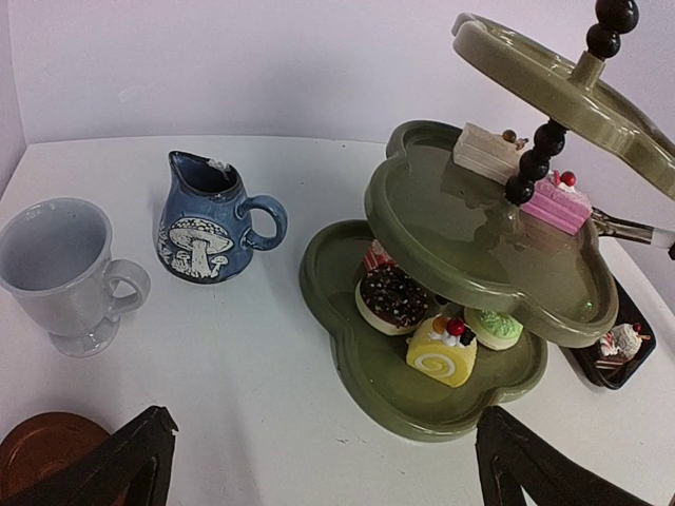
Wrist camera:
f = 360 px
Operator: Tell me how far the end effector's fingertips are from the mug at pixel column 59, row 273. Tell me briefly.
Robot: 0.240 meters in a straight line.
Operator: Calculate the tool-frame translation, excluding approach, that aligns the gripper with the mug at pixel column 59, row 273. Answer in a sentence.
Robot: Move the gripper 0.202 meters to the left and 0.025 meters down.
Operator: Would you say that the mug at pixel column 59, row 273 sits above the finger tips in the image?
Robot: Yes.
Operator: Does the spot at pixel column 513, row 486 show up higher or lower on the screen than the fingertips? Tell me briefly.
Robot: The spot at pixel column 513, row 486 is lower in the shot.
